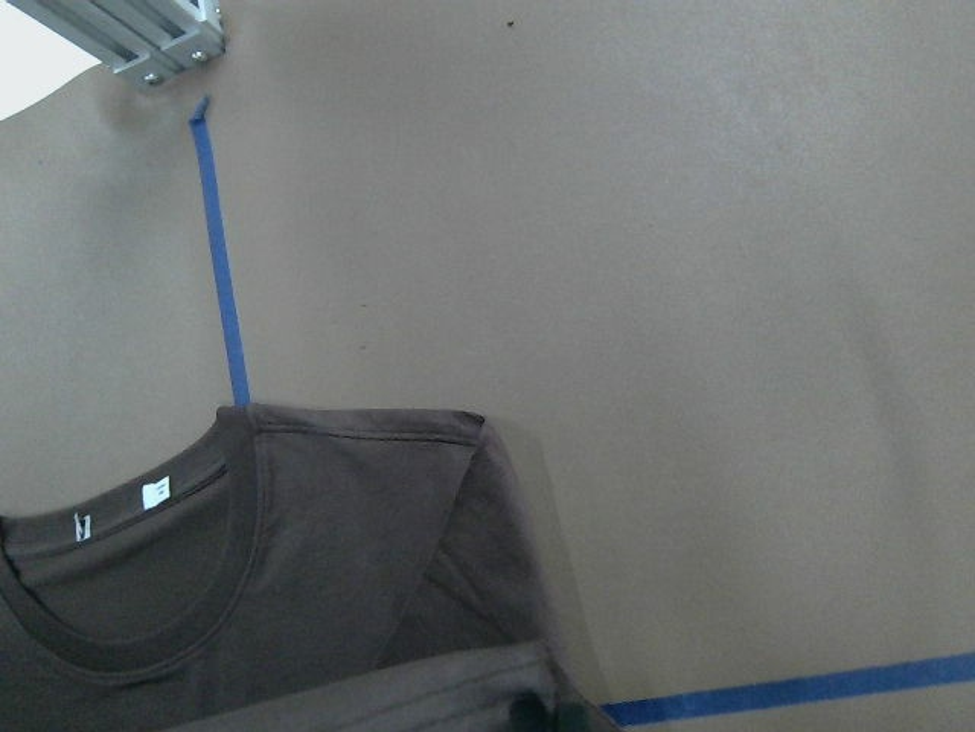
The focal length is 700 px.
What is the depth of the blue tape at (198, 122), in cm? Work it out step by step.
Actual size ≈ 17.5 cm
Edge pixels: (198, 105), (240, 404)
Size in the image = √((240 - 198)² + (404 - 105)²) = 302 px
Depth = focal length × actual size / size in the image = 700 × 17.5 / 302 = 40.6 cm
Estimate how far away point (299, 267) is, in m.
0.372
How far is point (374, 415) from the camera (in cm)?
34.9
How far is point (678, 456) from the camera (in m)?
0.303
